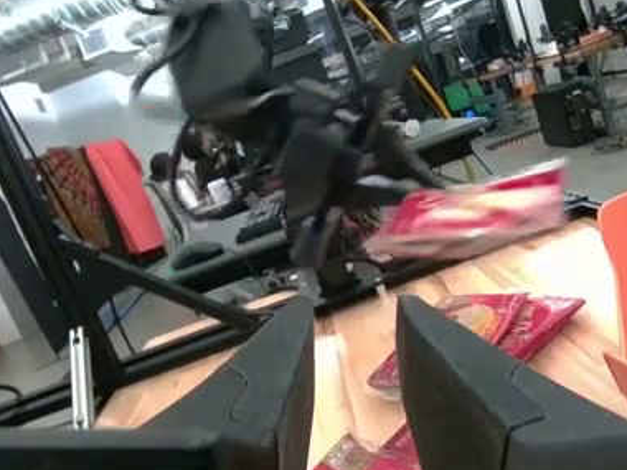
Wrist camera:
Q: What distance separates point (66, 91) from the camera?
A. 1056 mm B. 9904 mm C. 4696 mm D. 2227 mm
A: C
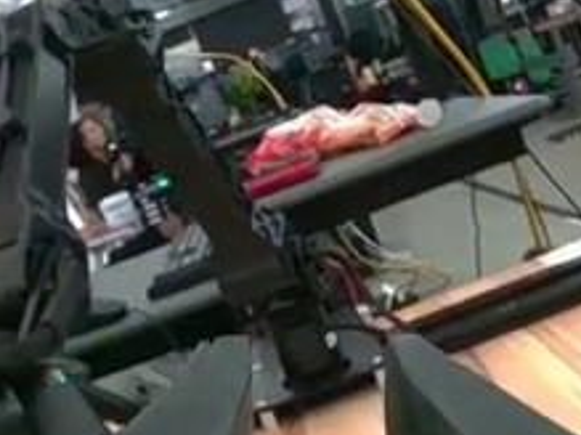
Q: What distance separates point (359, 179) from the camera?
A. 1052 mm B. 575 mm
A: A
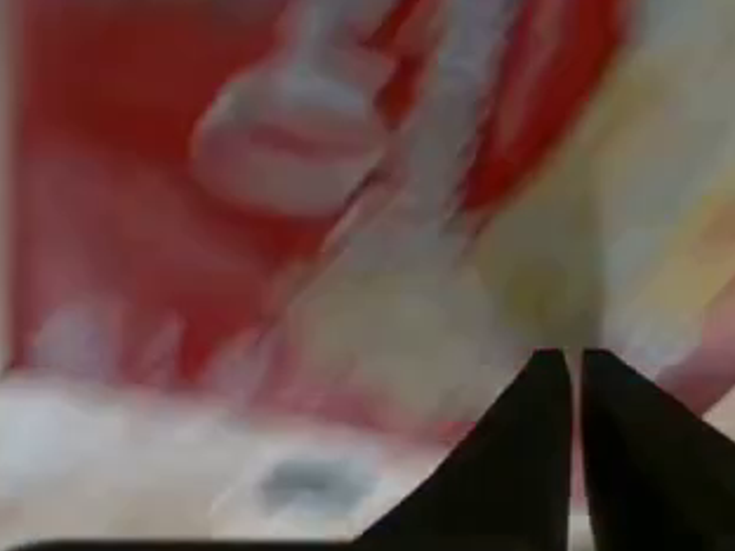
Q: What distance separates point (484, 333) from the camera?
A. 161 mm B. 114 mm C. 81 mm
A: B
